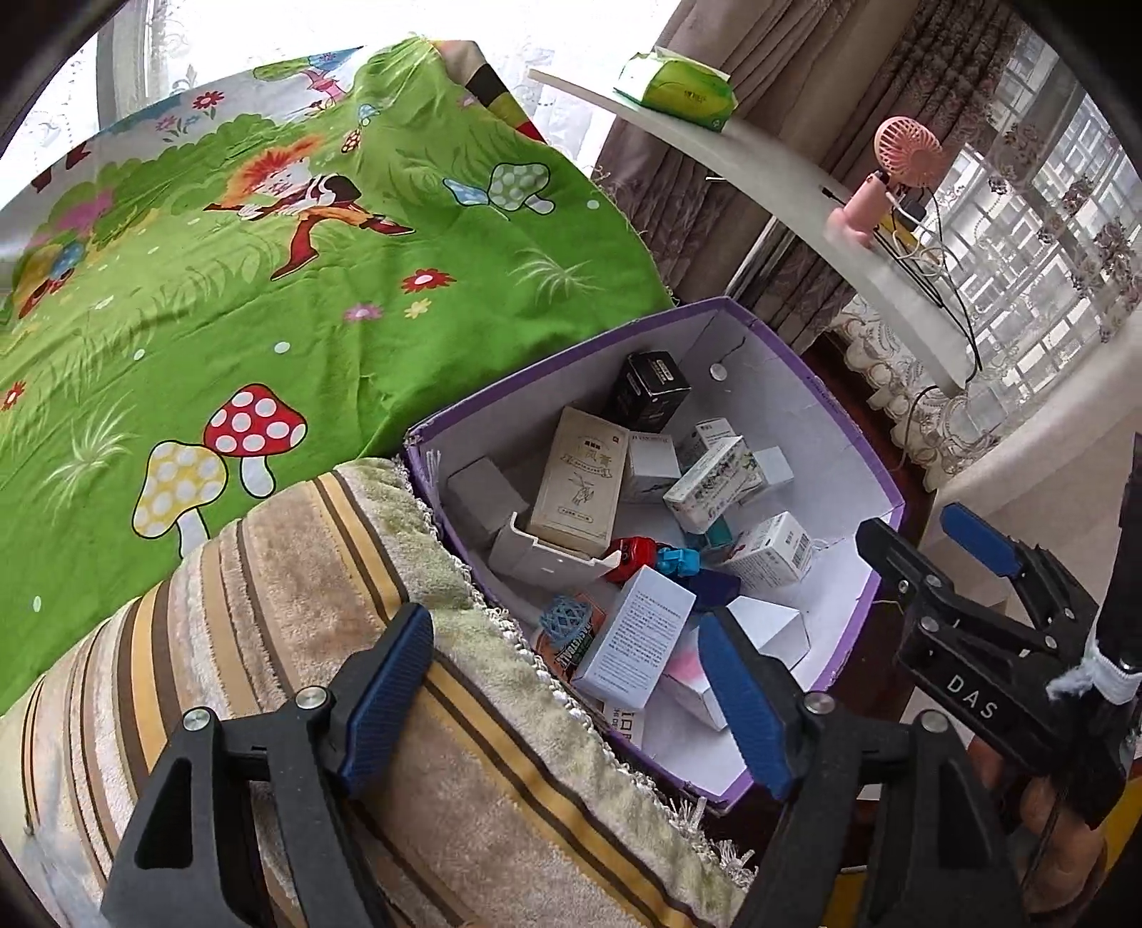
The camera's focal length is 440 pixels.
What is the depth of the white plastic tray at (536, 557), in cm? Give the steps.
Real span ≈ 7.0 cm
Edges: (495, 539), (600, 579)
Apparent span = √((600 − 495)² + (579 − 539)²) = 112 px
Depth = focal length × real span ÷ apparent span = 440 × 7.0 ÷ 112 = 27.5 cm
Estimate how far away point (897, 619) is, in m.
0.990
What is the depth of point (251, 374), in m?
0.200
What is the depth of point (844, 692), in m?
0.854
